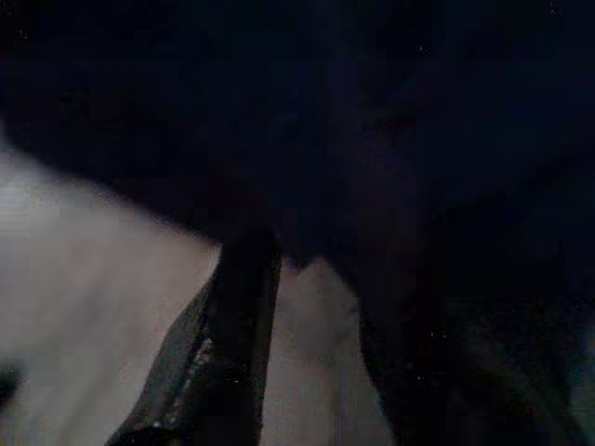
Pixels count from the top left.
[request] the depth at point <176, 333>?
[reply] Estimated at 2.5 in.
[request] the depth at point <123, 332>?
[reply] Estimated at 25.5 in.
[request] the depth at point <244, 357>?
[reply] Estimated at 2.3 in.
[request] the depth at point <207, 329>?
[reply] Estimated at 2.4 in.
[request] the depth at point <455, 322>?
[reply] Estimated at 2.4 in.
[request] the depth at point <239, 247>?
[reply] Estimated at 3.0 in.
